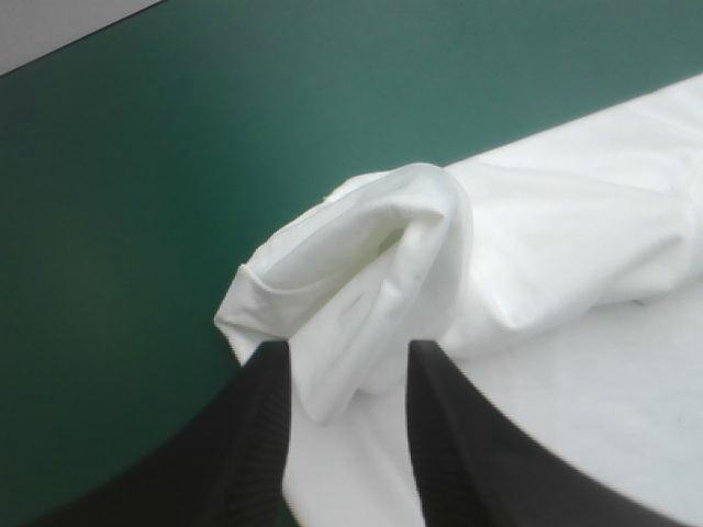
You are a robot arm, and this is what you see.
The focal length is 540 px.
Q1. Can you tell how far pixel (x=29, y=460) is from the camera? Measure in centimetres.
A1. 26.5cm

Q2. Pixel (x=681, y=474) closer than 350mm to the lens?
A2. yep

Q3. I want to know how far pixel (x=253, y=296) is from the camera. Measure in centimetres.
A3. 24.9cm

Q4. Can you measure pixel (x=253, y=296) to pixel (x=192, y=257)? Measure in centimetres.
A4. 5.1cm

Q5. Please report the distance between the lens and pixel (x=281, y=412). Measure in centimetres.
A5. 10.5cm

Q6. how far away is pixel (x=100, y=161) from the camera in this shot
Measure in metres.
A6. 0.302m

